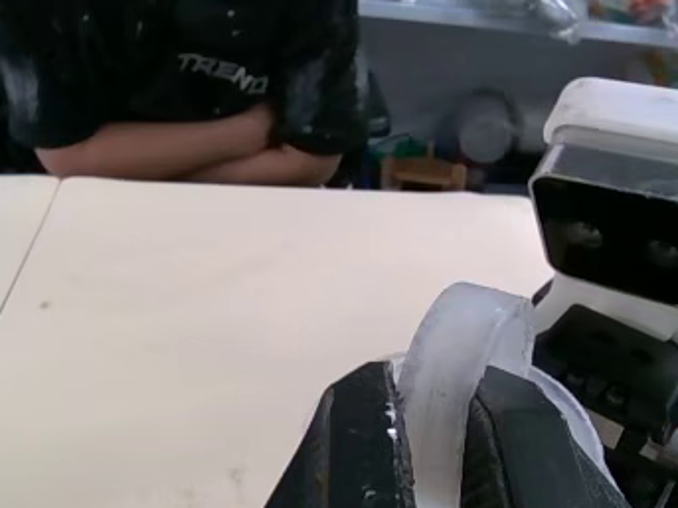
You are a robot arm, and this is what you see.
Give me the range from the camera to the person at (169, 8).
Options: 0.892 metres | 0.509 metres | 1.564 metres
0.892 metres
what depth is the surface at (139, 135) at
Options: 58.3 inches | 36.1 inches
36.1 inches
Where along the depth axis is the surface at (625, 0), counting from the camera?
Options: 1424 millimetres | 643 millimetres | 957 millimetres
1424 millimetres
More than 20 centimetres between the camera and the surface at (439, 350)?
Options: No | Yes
No
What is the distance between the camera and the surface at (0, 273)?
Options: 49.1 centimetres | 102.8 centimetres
49.1 centimetres
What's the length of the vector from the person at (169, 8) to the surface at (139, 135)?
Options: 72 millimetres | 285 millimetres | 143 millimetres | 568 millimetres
143 millimetres
